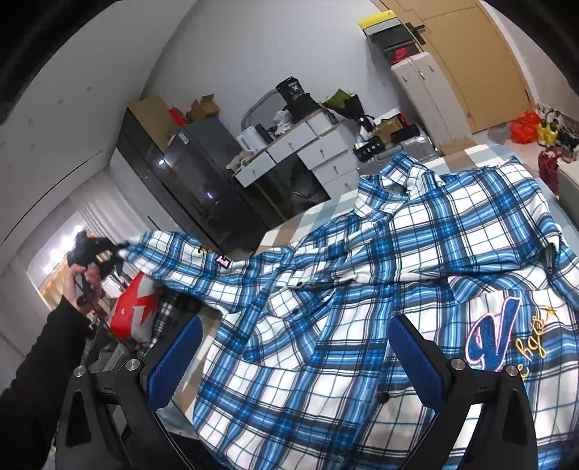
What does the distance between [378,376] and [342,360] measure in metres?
0.052

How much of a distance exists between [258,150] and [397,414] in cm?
167.3

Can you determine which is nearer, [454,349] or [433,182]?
[454,349]

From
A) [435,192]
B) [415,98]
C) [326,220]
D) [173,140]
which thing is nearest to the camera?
[435,192]

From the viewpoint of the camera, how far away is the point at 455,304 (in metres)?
0.183

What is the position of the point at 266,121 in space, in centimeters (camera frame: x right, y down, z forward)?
(-26.1, -112.2, 169.1)

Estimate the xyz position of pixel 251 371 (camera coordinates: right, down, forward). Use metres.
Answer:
(-0.067, 0.178, 0.291)

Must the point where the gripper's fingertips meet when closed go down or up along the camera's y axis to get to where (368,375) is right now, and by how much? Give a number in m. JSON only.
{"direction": "down", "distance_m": 0.088}

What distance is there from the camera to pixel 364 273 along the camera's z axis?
0.991 feet

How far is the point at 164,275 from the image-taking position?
0.407 meters

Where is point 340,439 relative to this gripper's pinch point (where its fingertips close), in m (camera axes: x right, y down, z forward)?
(0.039, 0.135, 0.017)

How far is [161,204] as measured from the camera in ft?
7.562

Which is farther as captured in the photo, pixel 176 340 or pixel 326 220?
pixel 326 220

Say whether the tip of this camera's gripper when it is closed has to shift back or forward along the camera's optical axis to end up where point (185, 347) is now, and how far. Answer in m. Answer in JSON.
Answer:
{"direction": "back", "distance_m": 0.046}

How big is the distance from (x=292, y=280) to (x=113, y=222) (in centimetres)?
313.2

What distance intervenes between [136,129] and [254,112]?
1.336 meters

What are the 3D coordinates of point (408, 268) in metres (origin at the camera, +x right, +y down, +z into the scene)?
(0.139, 0.021, 0.253)

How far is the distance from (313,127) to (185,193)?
4.879 ft

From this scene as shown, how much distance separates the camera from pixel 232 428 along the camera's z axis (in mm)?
216

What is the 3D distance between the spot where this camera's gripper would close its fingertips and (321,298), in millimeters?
204

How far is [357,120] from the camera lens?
4.351 ft

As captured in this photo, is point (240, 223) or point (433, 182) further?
point (240, 223)

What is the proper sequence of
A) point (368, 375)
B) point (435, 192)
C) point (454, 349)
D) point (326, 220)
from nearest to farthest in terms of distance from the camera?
point (454, 349) → point (368, 375) → point (435, 192) → point (326, 220)

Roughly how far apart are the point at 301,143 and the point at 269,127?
512mm

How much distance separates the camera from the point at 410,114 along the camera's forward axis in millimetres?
1302

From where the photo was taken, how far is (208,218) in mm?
2198

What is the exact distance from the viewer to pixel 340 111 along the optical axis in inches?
50.50
